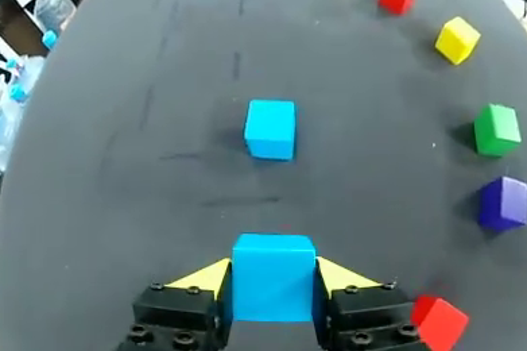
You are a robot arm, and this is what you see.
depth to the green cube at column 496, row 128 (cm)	16.5
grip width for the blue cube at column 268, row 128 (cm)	3.2
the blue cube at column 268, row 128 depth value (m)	0.182
